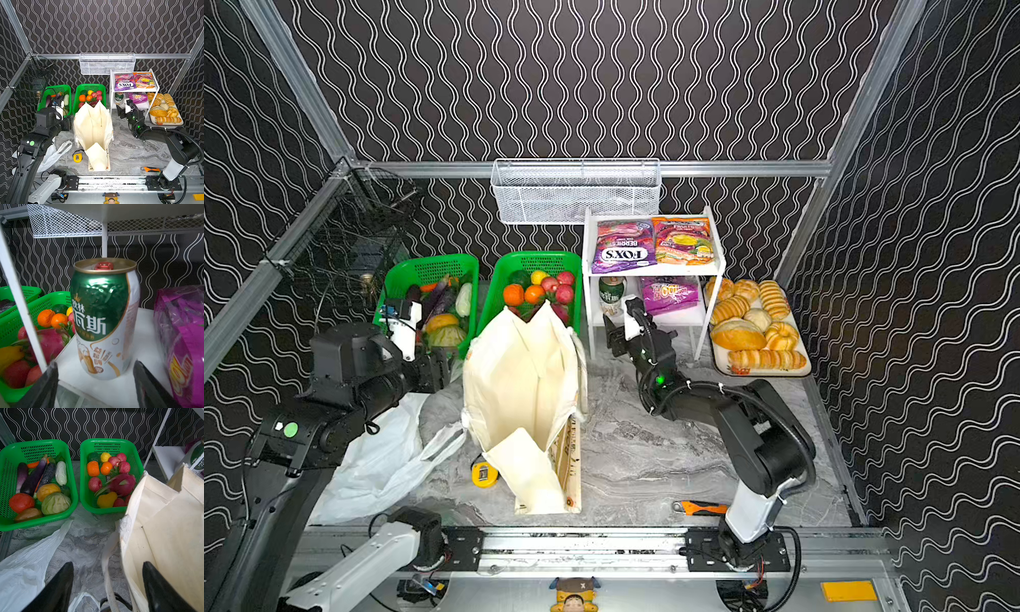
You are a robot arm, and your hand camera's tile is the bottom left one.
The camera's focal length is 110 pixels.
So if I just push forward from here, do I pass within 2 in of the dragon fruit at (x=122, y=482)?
no
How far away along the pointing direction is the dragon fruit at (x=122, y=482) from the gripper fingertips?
Estimated 37.3 cm.
